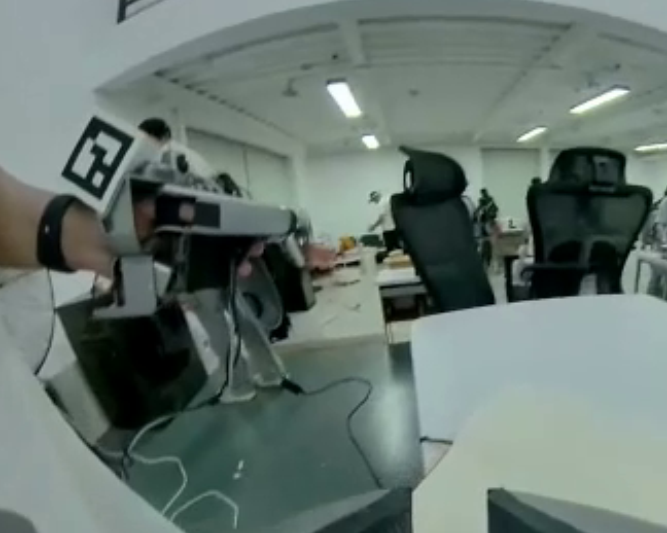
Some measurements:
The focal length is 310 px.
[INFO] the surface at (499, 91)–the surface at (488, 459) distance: 4.9 metres
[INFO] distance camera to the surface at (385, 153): 5.7 metres
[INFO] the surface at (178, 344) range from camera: 2.2 metres
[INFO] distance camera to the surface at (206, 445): 1.6 metres
